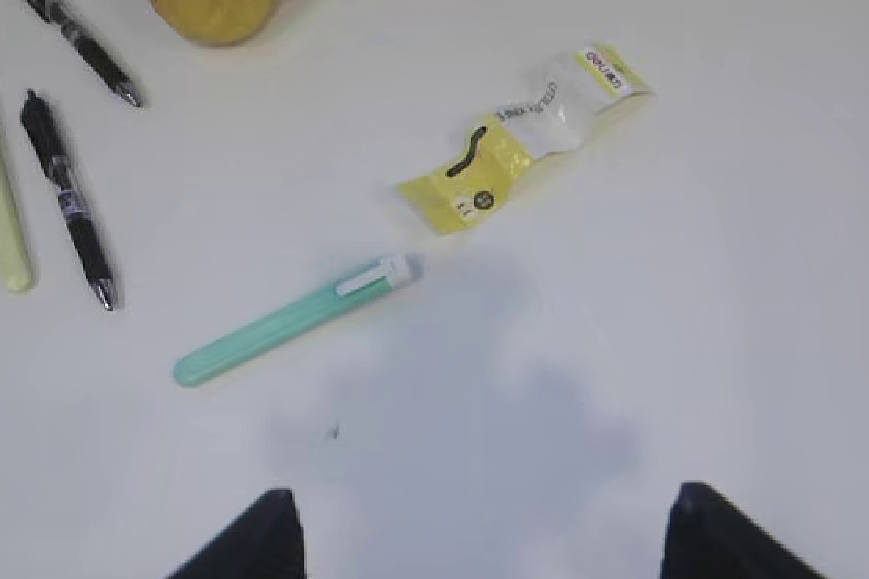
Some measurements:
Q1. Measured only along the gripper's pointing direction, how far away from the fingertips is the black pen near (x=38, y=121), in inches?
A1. 13.6 in.

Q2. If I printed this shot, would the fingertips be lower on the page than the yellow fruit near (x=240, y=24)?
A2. Yes.

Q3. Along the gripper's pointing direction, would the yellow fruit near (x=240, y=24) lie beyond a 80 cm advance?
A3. No.

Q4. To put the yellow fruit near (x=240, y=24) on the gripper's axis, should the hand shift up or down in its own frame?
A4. Up.

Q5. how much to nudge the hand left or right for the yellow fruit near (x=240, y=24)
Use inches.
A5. 4.7 in left.

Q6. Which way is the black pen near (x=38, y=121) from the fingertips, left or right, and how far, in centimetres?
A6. 23.4 cm left.

